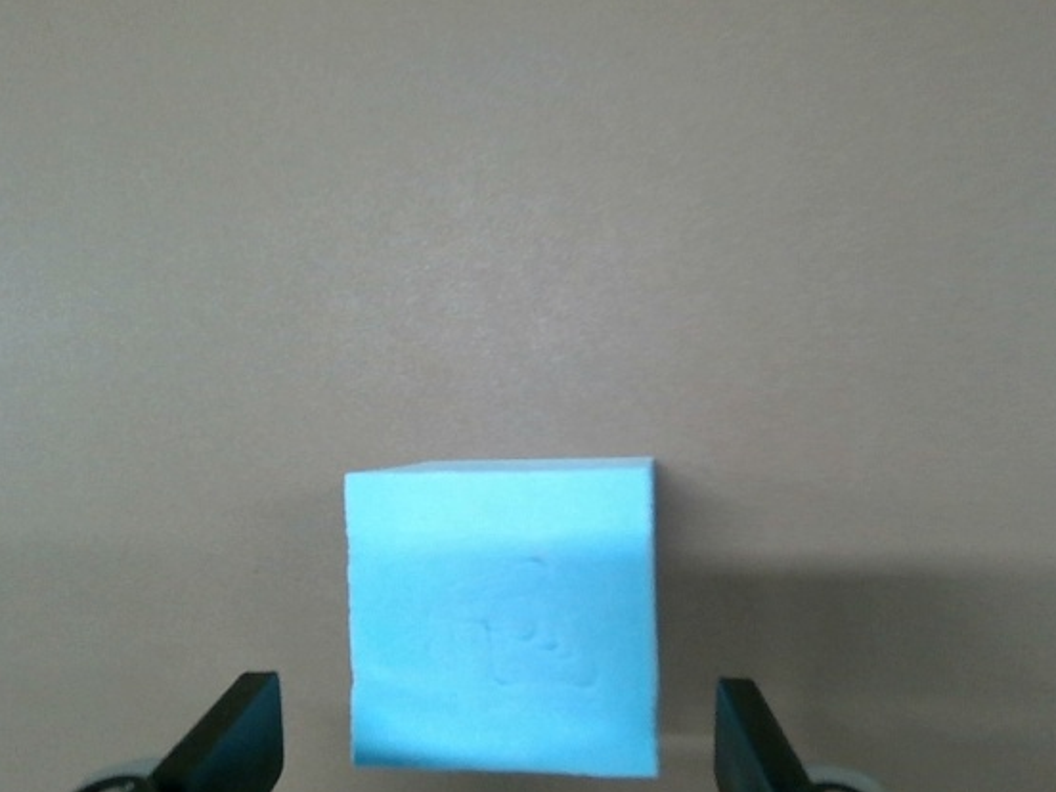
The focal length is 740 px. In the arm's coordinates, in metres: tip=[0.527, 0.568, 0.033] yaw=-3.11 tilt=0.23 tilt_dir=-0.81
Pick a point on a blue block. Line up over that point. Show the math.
Blue block: at (502, 616)
Spot straight below the gripper: (505, 693)
Gap right in the image ≈ 0.005 m
Gap up in the image ≈ 0.021 m
Image right, in the arm's axes = (cos(yaw), sin(yaw)) = (cos(-3.11), sin(-3.11)) = (-1.000, -0.032)
Image up, in the arm's axes = (-sin(yaw), cos(yaw)) = (0.032, -1.000)
Move = gap right · image right + gap up · image up = 0.005 · (-1.000, -0.032) + 0.021 · (0.032, -1.000) = (-0.004, -0.021) m
Goal = tip + move = (0.527, 0.568) + (-0.004, -0.021) = (0.523, 0.547) m
Length of the move = √((-0.004)² + (-0.021)²) = 0.021 m
Already lined up (within 0.02 m)? 0.021 ≥ 0.02, so no
